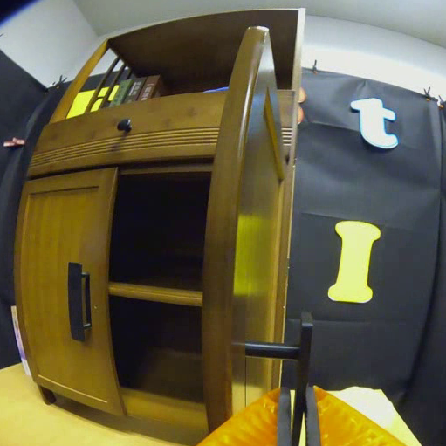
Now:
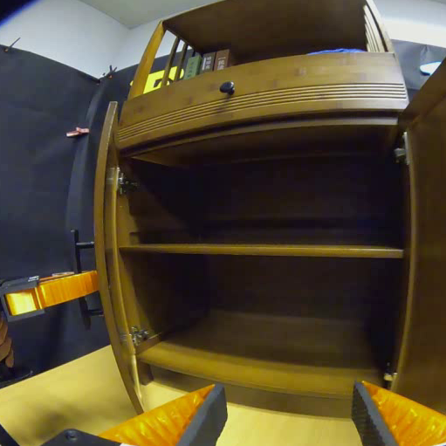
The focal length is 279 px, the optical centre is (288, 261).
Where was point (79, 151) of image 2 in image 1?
[11, 163]
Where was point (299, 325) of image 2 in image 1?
[191, 362]
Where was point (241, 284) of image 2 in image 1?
[137, 318]
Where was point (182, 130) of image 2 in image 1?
[81, 165]
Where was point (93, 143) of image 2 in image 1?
[24, 158]
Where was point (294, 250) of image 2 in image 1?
[160, 297]
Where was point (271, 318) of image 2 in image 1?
[164, 353]
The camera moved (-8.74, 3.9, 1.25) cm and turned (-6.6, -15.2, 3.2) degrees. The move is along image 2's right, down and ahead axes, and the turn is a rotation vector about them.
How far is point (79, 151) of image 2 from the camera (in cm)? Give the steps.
Match in image 1: (11, 163)
Lens distortion: too large to triangulate
Estimated depth ≈ 86.2 cm
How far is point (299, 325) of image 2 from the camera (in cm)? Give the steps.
Match in image 1: (191, 362)
Lens distortion: too large to triangulate
Estimated depth ≈ 74.0 cm
